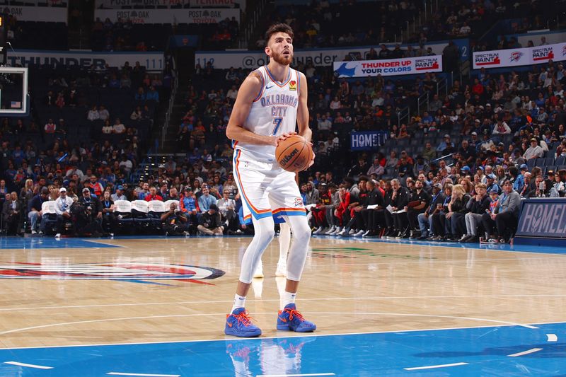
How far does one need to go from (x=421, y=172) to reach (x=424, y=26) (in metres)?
15.0

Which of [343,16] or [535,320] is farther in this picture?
[343,16]

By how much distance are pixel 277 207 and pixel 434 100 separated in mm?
24198

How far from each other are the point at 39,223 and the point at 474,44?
18620 millimetres

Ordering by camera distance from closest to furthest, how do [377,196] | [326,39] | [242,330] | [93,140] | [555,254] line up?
1. [242,330]
2. [555,254]
3. [377,196]
4. [93,140]
5. [326,39]

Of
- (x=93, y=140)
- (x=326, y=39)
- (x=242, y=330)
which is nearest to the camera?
(x=242, y=330)

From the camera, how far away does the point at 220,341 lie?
4.91 meters

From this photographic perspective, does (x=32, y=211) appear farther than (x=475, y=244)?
Yes

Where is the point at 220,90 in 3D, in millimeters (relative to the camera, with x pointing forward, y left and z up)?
(31891, 2725, 4280)

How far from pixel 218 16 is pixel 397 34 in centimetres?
889

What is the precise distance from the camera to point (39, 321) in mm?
5680

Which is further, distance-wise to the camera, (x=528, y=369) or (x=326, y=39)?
(x=326, y=39)

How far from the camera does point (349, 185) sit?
2125cm

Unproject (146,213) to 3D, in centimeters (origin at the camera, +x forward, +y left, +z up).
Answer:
(2133, 396, -72)

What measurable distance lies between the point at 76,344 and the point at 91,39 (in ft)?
105

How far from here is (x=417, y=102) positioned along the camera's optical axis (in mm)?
29016

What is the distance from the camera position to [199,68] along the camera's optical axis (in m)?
33.2

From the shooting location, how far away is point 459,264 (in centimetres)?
1092

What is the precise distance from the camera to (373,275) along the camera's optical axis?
9.38 meters

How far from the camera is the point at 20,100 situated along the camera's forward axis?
18.5 m

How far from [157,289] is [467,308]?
3.30m

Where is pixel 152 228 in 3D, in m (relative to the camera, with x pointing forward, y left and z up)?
(21.91, 3.90, -1.21)

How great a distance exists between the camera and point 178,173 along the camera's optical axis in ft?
81.7
